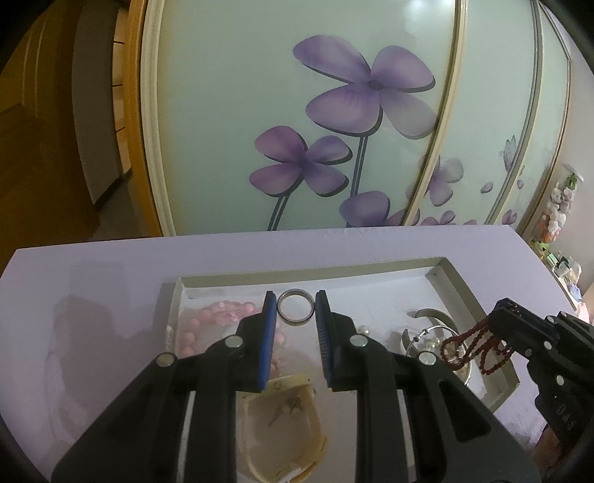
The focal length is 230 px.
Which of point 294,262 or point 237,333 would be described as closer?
point 237,333

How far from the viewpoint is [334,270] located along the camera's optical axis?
8.37 inches

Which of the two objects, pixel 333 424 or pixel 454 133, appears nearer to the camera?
pixel 333 424

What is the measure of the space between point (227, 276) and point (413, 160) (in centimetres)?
69.2

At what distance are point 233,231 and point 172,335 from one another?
0.551 m

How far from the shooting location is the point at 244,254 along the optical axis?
9.74 inches

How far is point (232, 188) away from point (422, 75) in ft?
2.089

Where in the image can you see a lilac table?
(92, 275)

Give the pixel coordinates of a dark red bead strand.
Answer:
[475,341]

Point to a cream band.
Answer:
(293,435)

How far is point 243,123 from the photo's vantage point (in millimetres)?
473

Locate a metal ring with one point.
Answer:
[295, 307]

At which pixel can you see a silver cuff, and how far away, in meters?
(431, 318), 0.200 meters

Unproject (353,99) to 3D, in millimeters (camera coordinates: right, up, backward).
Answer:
(145, 359, -481)

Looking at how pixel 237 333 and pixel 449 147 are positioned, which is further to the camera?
pixel 449 147

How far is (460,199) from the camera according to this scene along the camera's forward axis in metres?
0.862

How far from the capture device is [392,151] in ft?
1.972

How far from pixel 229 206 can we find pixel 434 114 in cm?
68.9

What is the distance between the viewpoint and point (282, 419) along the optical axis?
123 millimetres

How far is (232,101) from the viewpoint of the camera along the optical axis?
0.431 meters

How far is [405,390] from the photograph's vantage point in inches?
2.44

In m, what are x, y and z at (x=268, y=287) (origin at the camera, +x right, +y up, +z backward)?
(-0.024, -0.041, -0.202)

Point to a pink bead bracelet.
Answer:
(207, 325)
